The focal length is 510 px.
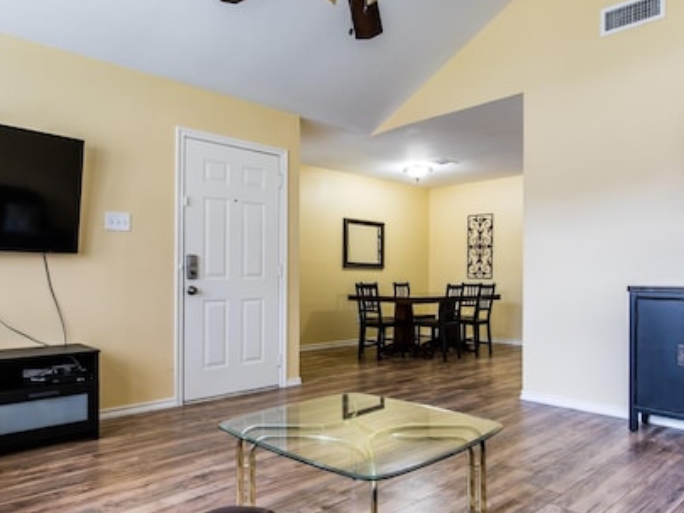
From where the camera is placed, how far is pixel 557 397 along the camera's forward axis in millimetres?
3930

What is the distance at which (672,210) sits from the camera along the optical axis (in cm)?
344

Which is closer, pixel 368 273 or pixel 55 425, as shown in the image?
pixel 55 425

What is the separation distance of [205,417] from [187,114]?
7.70 ft

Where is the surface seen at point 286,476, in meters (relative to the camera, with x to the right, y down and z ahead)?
(-0.28, 1.10, 2.48)

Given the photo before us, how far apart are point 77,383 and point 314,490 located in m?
1.66

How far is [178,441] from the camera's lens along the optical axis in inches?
120

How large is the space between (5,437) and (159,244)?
165 cm

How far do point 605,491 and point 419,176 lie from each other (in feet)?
17.7

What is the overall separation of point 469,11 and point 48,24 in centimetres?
305

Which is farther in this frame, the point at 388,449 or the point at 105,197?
the point at 105,197

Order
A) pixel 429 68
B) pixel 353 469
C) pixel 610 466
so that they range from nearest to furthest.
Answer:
1. pixel 353 469
2. pixel 610 466
3. pixel 429 68

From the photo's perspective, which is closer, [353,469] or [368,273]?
[353,469]

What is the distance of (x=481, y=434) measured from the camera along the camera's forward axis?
78.3 inches

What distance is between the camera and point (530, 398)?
160 inches

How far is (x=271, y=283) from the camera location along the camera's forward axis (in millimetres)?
4591

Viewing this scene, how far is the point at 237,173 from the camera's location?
438 centimetres

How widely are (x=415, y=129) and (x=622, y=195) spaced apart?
7.11 ft

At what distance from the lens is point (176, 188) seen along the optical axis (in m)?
3.99

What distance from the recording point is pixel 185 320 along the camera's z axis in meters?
3.99

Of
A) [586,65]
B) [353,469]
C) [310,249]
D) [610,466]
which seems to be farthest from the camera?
[310,249]

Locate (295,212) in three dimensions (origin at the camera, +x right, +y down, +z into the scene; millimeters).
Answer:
(-442, -406, 4805)

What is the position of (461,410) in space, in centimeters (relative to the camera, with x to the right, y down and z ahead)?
(87, 113, 370)
